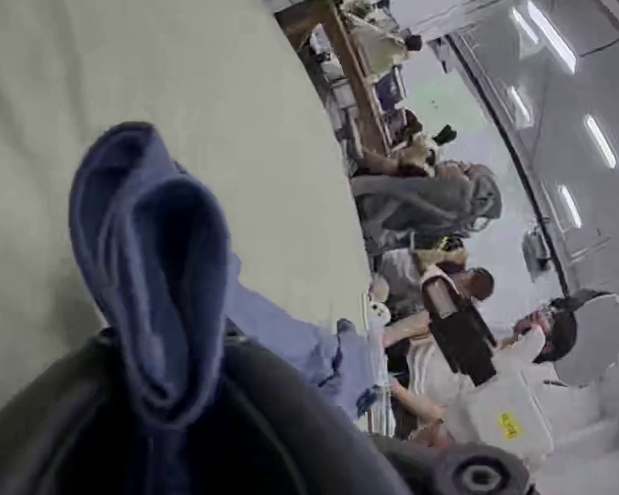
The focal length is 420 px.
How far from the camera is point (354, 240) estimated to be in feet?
4.02

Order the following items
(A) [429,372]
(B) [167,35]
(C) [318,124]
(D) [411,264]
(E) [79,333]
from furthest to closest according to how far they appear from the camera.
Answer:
(D) [411,264], (A) [429,372], (C) [318,124], (B) [167,35], (E) [79,333]

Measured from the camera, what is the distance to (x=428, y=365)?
5.319ft

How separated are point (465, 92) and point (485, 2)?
89.16 inches

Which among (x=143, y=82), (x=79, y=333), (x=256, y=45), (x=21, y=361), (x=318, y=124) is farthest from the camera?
(x=318, y=124)

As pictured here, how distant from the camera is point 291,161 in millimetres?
737

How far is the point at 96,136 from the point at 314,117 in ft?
3.48

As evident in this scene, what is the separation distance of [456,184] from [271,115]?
1.14 m

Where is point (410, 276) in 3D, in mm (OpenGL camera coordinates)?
(588, -183, -2473)

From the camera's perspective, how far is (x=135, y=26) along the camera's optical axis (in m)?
0.30

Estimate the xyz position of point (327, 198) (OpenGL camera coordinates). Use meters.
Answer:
(0.044, 0.113, -0.997)

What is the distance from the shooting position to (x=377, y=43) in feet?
5.41

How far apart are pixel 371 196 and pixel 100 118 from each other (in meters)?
1.59

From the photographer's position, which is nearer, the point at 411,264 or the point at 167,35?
the point at 167,35

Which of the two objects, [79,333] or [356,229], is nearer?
[79,333]

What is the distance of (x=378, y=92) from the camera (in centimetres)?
224.5

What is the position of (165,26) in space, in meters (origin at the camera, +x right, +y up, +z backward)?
(-0.140, 0.225, -0.366)

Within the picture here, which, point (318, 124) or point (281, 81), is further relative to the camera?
point (318, 124)

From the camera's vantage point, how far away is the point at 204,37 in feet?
1.56

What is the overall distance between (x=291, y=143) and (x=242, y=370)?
0.74 meters

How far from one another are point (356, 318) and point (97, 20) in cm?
83.2

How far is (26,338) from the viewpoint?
6.35 inches

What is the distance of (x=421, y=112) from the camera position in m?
5.36
